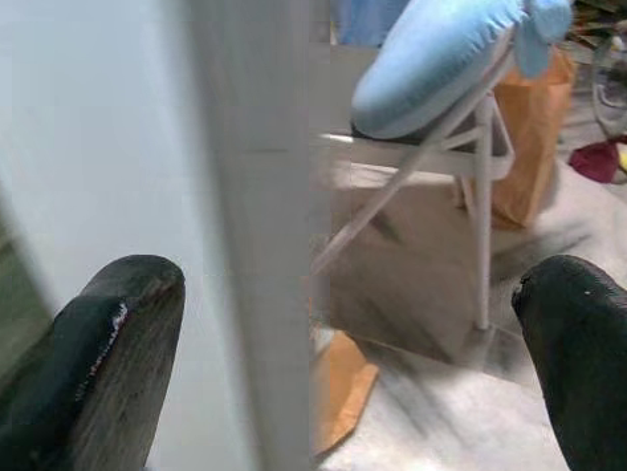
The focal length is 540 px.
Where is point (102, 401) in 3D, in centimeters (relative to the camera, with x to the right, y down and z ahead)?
(-2.6, 2.0, 6.5)

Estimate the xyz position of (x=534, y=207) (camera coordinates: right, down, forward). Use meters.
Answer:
(0.523, -0.066, 1.276)

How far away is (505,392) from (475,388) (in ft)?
0.179

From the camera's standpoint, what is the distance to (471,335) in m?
1.059

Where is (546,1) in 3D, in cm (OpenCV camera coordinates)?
(27.8, -27.8, 64.7)

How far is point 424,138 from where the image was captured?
810 millimetres

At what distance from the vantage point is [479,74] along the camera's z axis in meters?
0.687

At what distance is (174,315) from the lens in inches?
3.90

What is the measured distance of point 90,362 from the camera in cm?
6.3

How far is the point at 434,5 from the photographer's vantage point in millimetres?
785

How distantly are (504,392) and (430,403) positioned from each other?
0.142 meters

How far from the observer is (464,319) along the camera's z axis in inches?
42.79

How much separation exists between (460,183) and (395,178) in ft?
1.746

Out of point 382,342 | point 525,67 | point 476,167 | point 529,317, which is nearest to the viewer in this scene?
point 529,317

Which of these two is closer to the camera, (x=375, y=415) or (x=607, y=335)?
(x=607, y=335)

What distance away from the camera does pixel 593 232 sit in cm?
129.8

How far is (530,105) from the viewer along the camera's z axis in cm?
112.5

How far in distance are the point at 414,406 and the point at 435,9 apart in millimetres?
642

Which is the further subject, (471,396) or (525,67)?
(471,396)

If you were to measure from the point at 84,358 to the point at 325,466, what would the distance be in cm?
87.7

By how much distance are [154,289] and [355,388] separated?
2.935 ft

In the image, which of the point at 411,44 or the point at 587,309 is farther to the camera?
the point at 411,44

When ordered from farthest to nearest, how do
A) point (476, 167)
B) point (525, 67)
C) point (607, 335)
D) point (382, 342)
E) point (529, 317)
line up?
point (382, 342), point (476, 167), point (525, 67), point (529, 317), point (607, 335)
